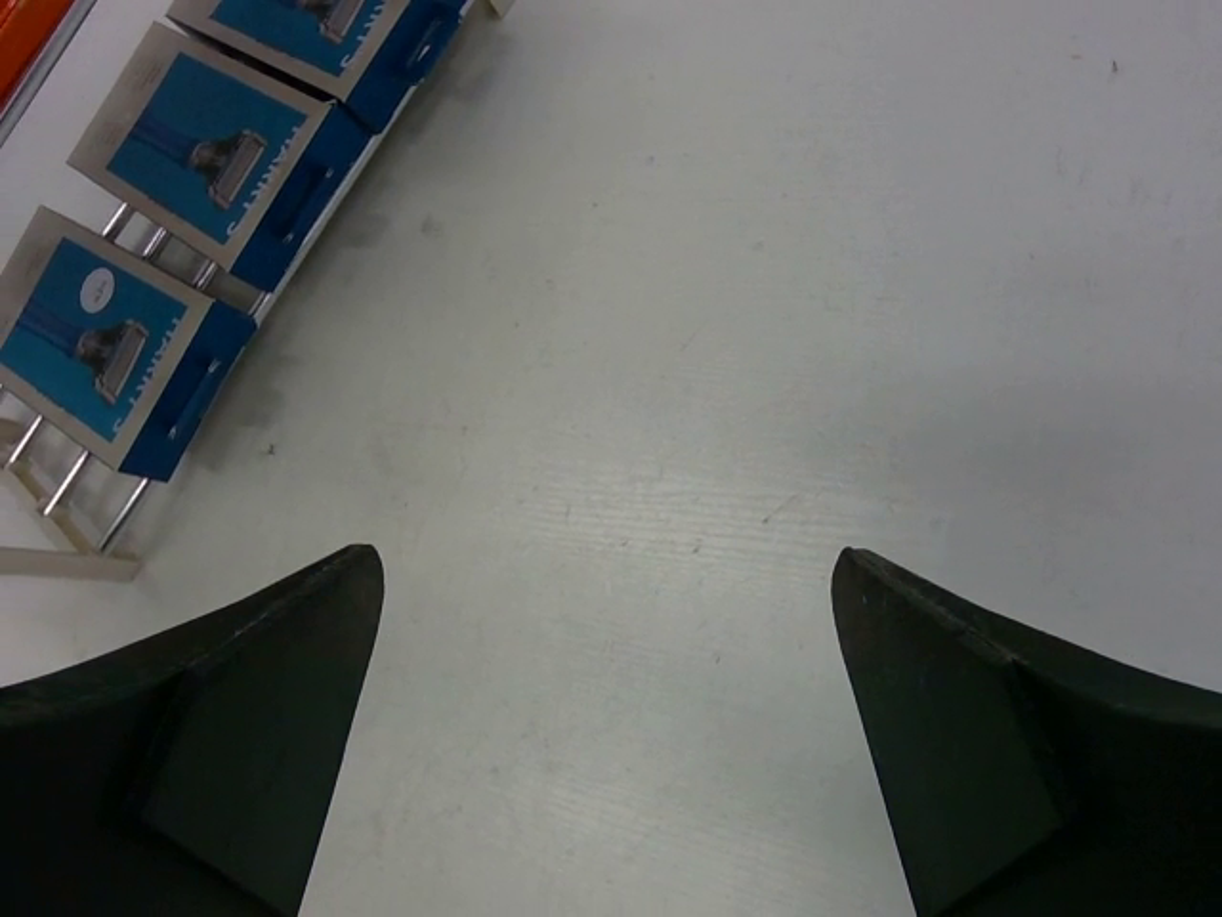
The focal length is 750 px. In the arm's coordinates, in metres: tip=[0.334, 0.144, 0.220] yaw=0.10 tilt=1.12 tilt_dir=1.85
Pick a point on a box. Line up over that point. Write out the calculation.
Box: pixel (117, 352)
Where the gripper would land: (765, 595)
Gap right in the image ≈ -0.358 m
Gap up in the image ≈ 0.140 m
Image right, in the arm's axes = (cos(yaw), sin(yaw)) = (cos(0.10), sin(0.10)) = (0.995, 0.100)
Image up, in the arm's axes = (-sin(yaw), cos(yaw)) = (-0.100, 0.995)
Move = gap right × image right + gap up × image up = -0.358 × (0.995, 0.100) + 0.140 × (-0.100, 0.995) = (-0.370, 0.104) m
Target = tip + move = (0.334, 0.144) + (-0.370, 0.104) = (-0.036, 0.248) m
Length of the move = √((-0.370)² + 0.104²) = 0.384 m
Lined up before the move (within 0.02 m)? 0.384 ≥ 0.02, so no
